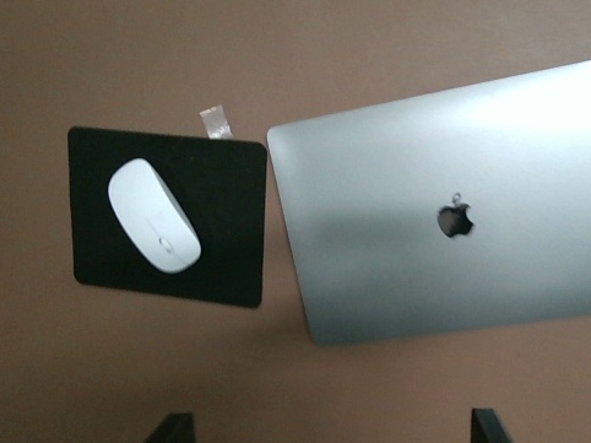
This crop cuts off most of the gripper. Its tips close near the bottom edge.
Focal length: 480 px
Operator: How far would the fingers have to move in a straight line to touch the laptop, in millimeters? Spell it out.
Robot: Two hundred eighty-five millimetres.
